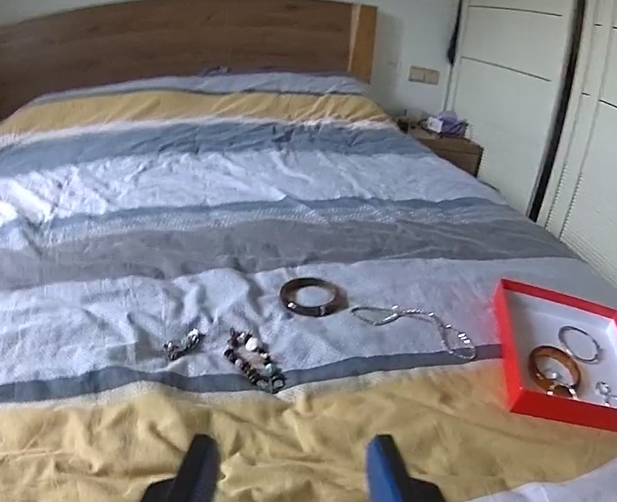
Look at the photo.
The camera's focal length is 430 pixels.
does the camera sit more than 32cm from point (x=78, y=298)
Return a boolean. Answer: true
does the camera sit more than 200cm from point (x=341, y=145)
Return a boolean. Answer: false
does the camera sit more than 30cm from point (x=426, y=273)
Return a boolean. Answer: true
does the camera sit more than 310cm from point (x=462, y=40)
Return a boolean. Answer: false
